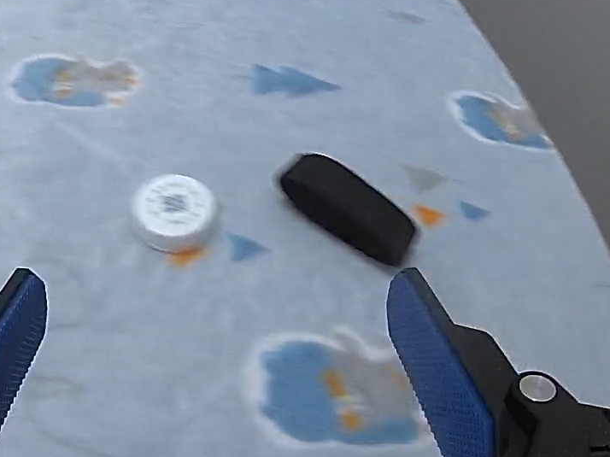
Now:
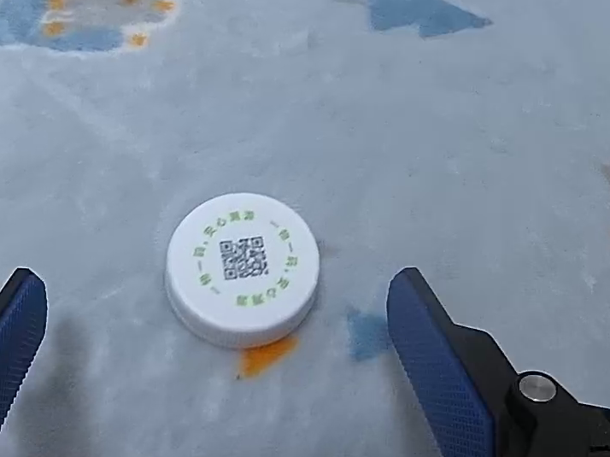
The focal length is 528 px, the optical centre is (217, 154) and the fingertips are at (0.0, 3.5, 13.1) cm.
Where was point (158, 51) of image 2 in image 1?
[127, 107]
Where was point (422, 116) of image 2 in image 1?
[282, 141]
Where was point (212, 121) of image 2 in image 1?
[157, 144]
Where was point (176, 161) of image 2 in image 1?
[136, 164]
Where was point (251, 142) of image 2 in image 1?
[178, 156]
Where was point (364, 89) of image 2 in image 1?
[246, 128]
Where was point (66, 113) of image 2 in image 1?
[72, 139]
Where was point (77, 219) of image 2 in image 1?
[81, 193]
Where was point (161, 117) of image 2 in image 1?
[128, 142]
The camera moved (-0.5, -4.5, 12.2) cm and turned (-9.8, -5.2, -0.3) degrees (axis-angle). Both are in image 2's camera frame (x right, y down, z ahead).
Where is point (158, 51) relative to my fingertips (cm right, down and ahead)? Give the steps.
Same point in image 1: (127, 107)
Lens distortion: small
Corrected for the turn = (127, 107) rotated by (9.8, 5.2, 0.3) degrees = (174, 14)
Shift in y = 14 - 51 = -37 px
Pixels from centre = 14 - 154 = -140 px
Depth = (focal length · move down - pixels from centre · move ahead) / shift = (528 · (-4.5) - (-140) · 12.2) / (-37) = (-2376 - (-1708)) / (-37) = -668 / (-37) = 18.1 cm
Right of the camera = (x - centre x) · depth / focal length = (158 - 217) · 18.1 / 528 = -2.0 cm
Down from the camera = (y - centre y) · depth / focal length = (51 - 154) · 18.1 / 528 = -3.5 cm
From the fingertips = (right, down, depth) - fingertips = (-2.0, -3.5, 18.1) - (0.0, 3.5, 13.1) = (-2.0, -7.0, 5.0) cm
Would closing now pinch that exact spot? no
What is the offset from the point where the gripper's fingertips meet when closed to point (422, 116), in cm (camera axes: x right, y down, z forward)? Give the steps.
Same point in image 1: (282, 141)
Lens distortion: too large to triangulate
Depth by eye ≈ 16.7 cm
Right of the camera ≈ 6.9 cm
Down from the camera ≈ -1.3 cm
From the fingertips = (right, down, depth) - fingertips = (6.9, -1.3, 16.7) - (0.0, 3.5, 13.1) = (6.9, -4.8, 3.6) cm
Would closing now pinch that exact spot? no
